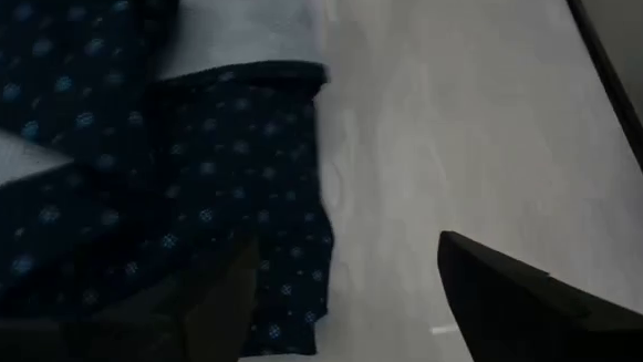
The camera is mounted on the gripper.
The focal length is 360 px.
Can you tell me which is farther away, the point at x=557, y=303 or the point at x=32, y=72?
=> Farther: the point at x=32, y=72
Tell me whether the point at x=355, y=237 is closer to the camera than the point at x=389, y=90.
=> Yep
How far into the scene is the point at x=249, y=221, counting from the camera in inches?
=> The depth is 5.6 inches.
